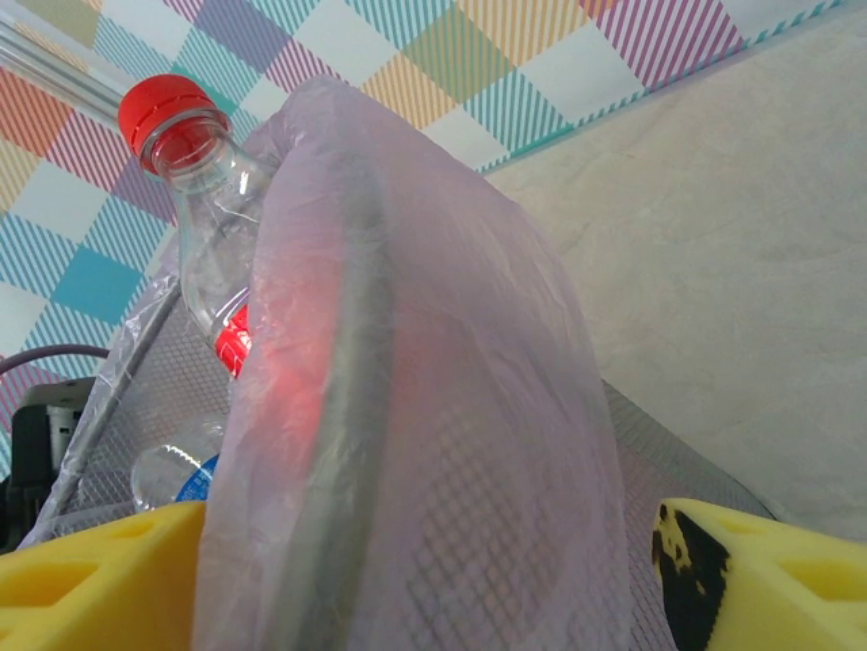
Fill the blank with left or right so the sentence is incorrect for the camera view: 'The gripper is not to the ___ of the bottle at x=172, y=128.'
Right.
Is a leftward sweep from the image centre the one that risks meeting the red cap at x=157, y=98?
Yes.
